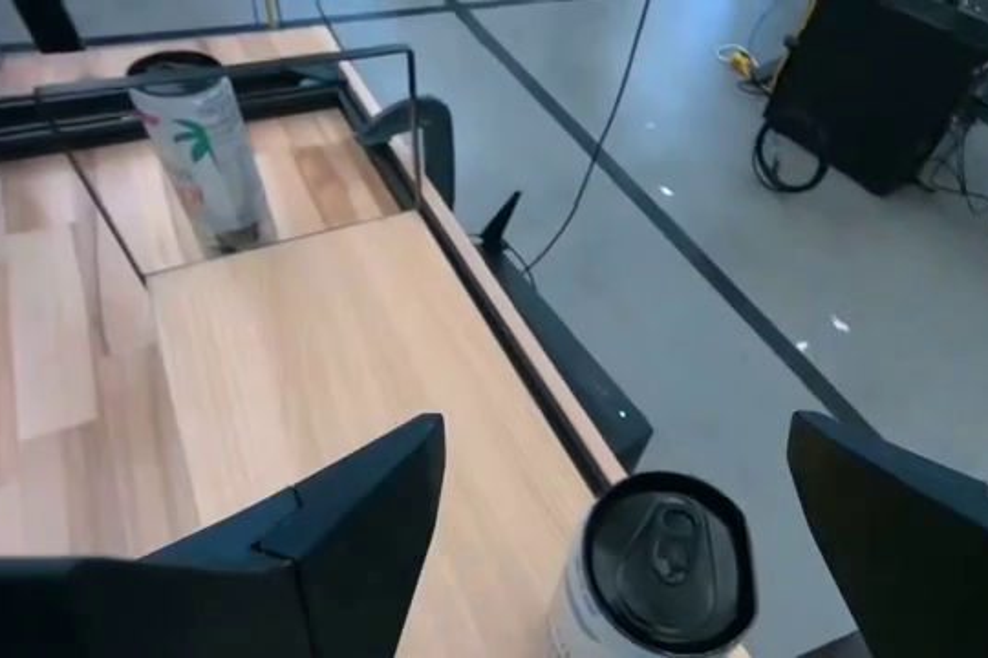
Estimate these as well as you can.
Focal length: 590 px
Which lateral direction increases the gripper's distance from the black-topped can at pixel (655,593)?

left

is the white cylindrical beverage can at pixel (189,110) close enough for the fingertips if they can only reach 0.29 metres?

nope

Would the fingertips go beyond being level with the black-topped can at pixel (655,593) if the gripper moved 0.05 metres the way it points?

yep

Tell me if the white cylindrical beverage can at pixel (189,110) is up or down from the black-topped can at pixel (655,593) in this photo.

up

